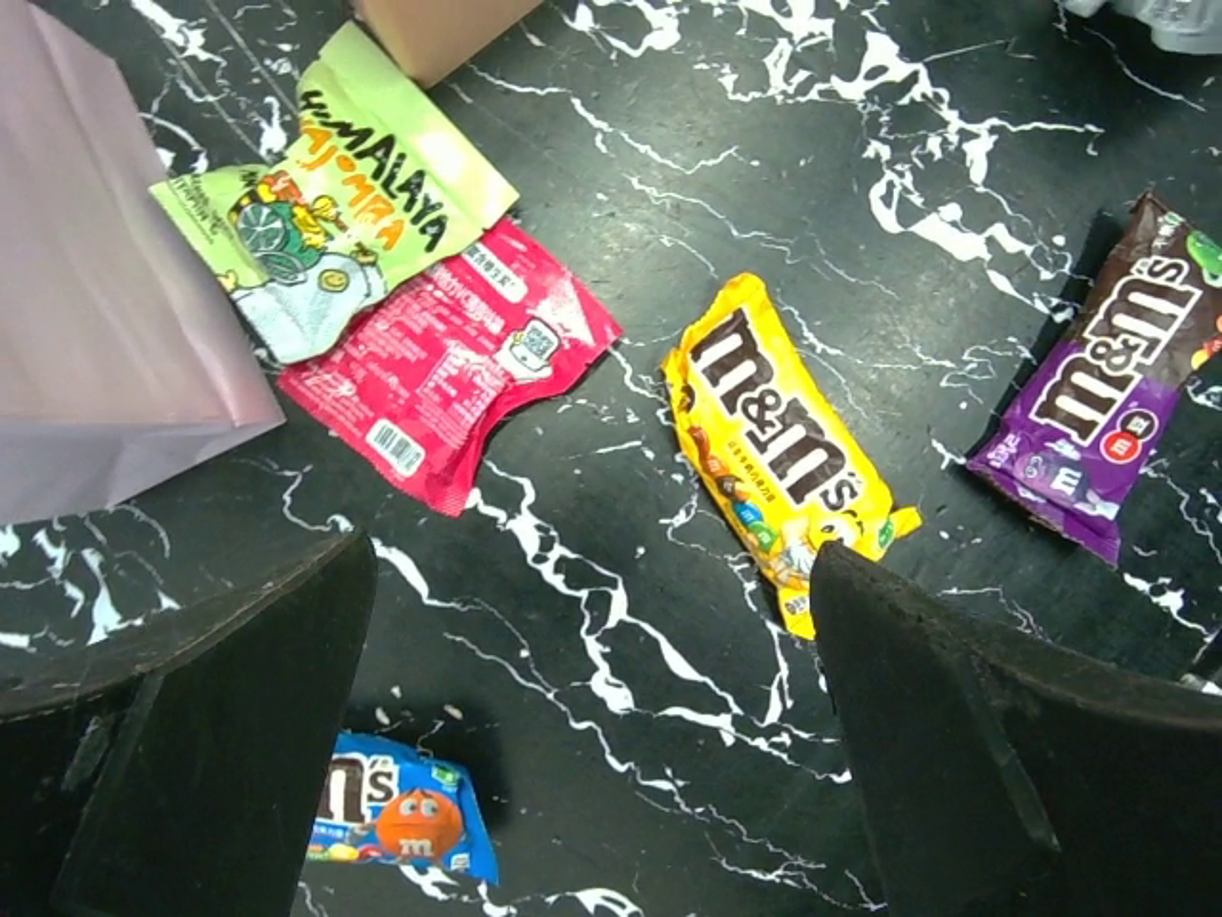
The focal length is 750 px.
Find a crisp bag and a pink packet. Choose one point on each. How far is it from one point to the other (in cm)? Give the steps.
Crisp bag: pixel (379, 191), depth: about 26.5 cm
Pink packet: pixel (493, 333), depth: about 27.6 cm
Difference in the image plane: about 6.3 cm
Depth difference = 27.6 - 26.5 = 1.1 cm
Distance = sqrt(difference in the image plane^2 + depth difference^2) = sqrt(6.3^2 + 1.1^2) = 6.4 cm
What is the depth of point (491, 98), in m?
0.280
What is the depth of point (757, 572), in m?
0.293
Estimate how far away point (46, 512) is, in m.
0.249
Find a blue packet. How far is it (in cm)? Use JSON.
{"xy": [396, 807], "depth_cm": 27.0}
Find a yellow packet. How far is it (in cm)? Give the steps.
Position in the image: (783, 467)
Edge pixels: (714, 497), (835, 415)
Size in pixels = sqrt((835 - 714)^2 + (497 - 415)^2) = 146 px
Actual size: about 5.1 cm
Distance = focal length * actual size / size in pixels = 750 * 5.1 / 146 = 26.2 cm
